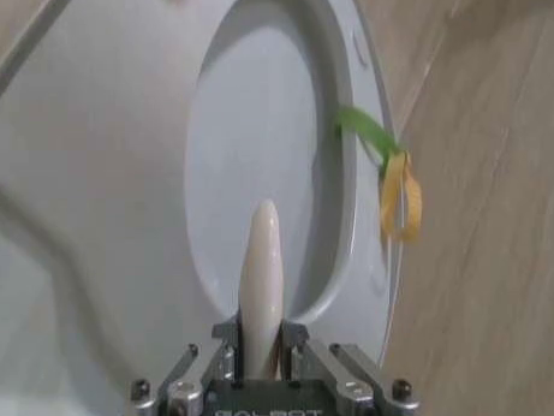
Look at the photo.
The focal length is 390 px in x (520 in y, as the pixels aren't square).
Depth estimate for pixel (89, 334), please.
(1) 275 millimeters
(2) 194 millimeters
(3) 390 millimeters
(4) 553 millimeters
1
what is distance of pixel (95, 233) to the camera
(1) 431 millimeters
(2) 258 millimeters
2
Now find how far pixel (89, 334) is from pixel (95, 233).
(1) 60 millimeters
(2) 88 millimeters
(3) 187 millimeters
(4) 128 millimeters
1
